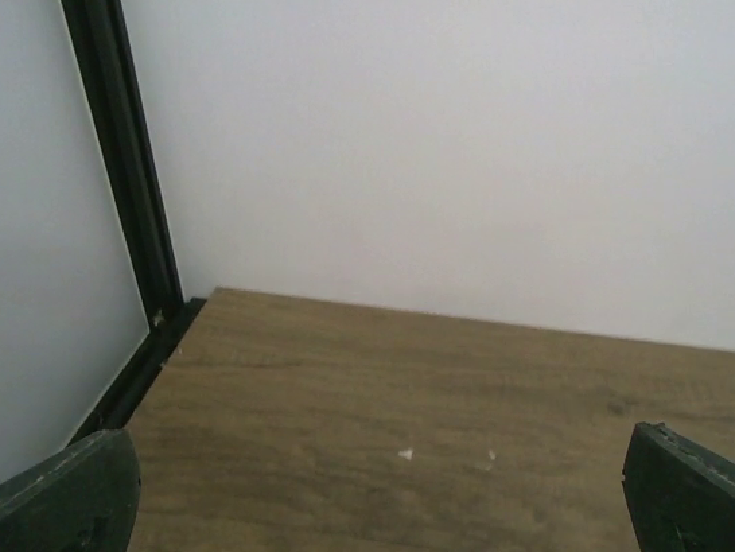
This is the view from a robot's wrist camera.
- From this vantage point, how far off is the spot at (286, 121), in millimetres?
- 427 millimetres
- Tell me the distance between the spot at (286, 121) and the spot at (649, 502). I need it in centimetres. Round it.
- 39 centimetres
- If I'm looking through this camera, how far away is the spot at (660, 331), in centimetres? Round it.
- 49 centimetres
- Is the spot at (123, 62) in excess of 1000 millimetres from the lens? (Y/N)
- N
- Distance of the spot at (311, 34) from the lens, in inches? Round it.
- 15 inches
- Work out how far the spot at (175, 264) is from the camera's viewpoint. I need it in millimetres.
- 536 millimetres
